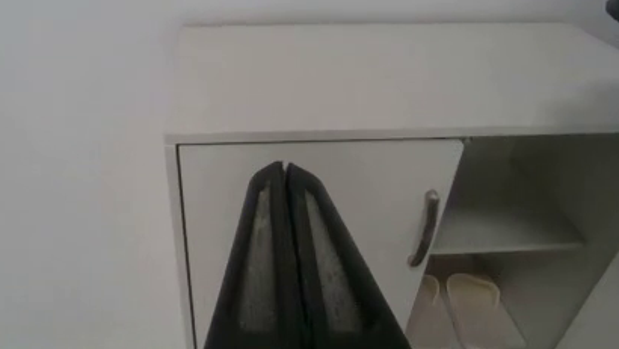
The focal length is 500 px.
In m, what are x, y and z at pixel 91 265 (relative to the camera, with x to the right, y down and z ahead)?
(-0.360, 0.149, 0.777)

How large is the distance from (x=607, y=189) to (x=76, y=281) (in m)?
0.767

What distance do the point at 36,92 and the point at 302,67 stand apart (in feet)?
1.190

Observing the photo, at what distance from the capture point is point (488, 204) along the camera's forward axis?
0.693 m

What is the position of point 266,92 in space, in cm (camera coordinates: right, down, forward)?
(-3.8, -7.0, 42.9)

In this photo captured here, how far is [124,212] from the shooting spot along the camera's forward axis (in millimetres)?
730

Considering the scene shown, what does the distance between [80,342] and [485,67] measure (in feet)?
2.674

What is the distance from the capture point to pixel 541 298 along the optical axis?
716 mm

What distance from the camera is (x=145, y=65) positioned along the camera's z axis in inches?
24.21

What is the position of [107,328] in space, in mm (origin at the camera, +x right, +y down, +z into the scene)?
(-373, 285, 869)

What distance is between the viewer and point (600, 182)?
2.010 ft

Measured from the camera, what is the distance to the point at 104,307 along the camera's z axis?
837 mm

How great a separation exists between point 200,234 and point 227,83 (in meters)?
0.137

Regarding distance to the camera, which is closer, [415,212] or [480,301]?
[415,212]

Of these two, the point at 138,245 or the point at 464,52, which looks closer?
the point at 464,52

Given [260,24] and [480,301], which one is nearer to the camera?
[260,24]

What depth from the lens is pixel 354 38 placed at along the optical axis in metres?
0.570

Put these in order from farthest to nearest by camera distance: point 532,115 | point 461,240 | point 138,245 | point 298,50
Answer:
point 138,245 → point 461,240 → point 298,50 → point 532,115

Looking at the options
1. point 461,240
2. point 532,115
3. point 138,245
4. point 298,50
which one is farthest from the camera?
point 138,245

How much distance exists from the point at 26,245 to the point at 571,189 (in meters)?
0.779

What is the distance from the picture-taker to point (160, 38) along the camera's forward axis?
1.974 feet

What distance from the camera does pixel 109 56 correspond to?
1.972ft

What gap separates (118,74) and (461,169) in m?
0.494
